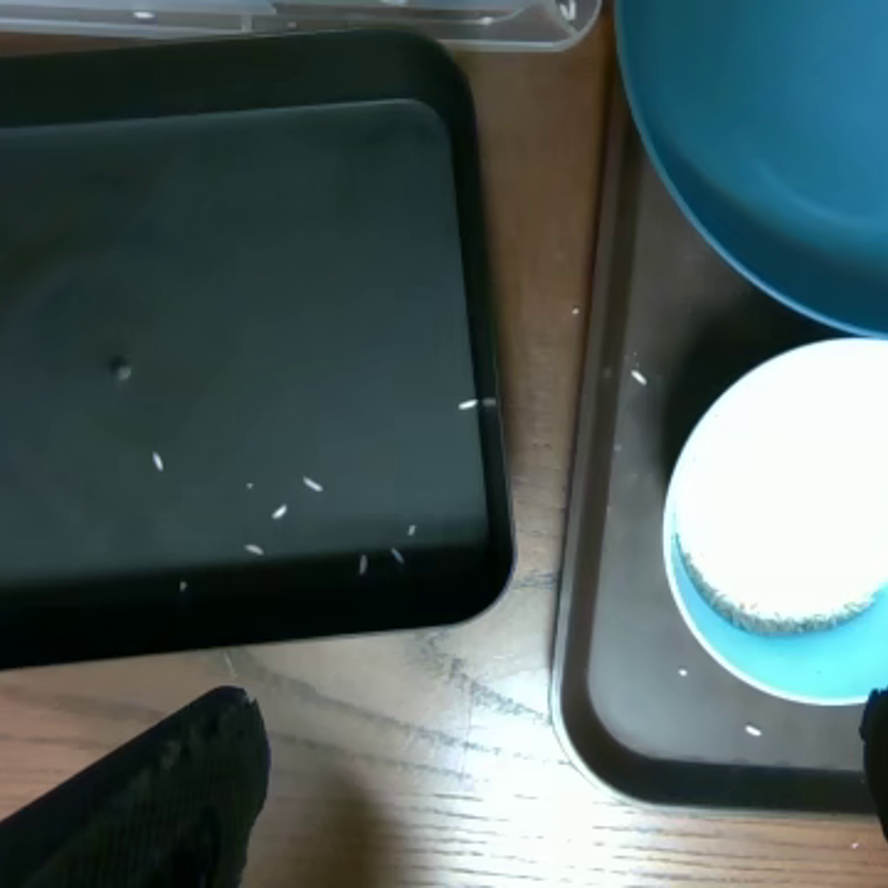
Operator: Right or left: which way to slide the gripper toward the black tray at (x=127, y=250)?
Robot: left
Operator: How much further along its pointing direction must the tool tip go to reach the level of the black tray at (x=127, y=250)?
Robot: roughly 20.9 cm
